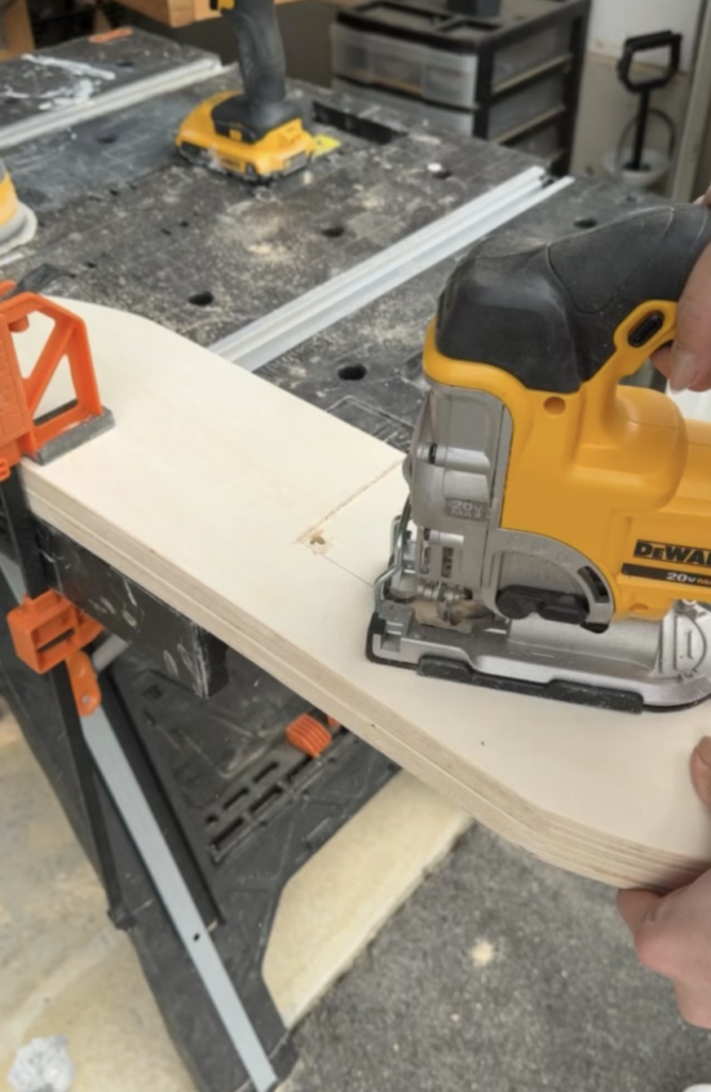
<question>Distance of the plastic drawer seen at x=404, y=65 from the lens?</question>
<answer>9.6 feet</answer>
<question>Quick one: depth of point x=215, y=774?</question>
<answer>7.5 feet</answer>
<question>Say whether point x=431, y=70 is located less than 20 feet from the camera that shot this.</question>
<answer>yes</answer>
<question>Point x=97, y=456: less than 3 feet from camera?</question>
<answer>no</answer>
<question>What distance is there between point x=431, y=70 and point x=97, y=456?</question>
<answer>4.7 feet</answer>
